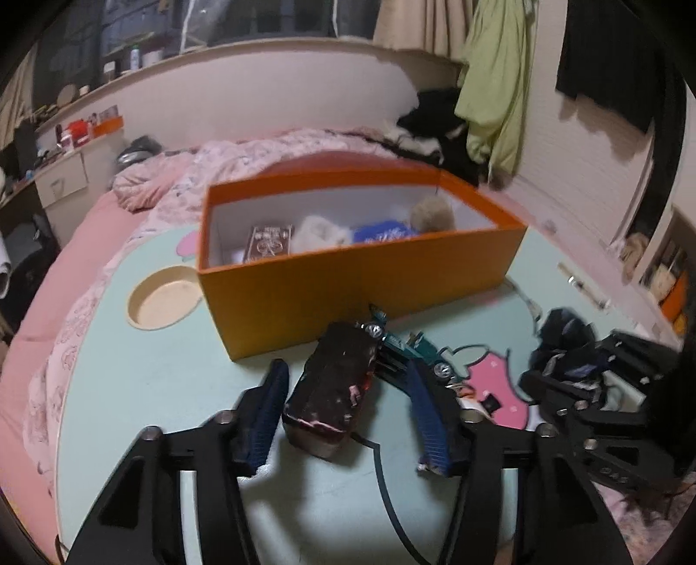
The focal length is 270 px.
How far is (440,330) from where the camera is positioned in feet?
0.605

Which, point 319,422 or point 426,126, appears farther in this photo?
point 426,126

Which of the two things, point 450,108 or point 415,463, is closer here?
point 415,463

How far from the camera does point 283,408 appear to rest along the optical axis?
0.339 ft

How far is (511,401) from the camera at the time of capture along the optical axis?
0.142 meters

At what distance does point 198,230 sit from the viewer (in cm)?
26.7

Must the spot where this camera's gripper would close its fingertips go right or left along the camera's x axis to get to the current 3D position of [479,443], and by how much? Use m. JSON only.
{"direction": "right", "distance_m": 0.038}

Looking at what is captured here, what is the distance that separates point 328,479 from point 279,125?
1474 mm

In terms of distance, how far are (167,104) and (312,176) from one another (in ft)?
4.484

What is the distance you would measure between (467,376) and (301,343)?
0.365 ft

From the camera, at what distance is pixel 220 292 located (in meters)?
0.116

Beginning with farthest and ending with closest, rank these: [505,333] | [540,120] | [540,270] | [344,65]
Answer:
[344,65]
[540,120]
[540,270]
[505,333]

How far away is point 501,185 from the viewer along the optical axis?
107.5 cm

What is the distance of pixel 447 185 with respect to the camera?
268 millimetres

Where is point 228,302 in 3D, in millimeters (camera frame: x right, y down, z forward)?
(-57, 6, 121)

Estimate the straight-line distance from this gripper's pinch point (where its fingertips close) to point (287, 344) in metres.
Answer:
0.048

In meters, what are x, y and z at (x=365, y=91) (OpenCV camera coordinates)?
(0.101, -1.072, 1.143)

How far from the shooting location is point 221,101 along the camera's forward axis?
38.40 inches

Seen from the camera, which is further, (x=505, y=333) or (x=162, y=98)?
(x=162, y=98)

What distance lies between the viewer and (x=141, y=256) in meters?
0.228

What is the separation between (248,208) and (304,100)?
4.212ft

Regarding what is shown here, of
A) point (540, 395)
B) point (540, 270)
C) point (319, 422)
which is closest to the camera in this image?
point (319, 422)

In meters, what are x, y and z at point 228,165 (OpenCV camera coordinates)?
(-0.332, -0.351, 0.640)

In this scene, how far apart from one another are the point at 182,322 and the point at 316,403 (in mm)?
133

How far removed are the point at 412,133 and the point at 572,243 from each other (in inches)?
38.62

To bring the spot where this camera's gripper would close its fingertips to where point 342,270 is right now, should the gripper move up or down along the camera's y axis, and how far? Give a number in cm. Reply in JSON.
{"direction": "up", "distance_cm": 4.5}

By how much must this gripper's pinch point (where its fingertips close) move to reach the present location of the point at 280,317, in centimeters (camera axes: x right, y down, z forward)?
(-3.6, -2.0, 1.1)
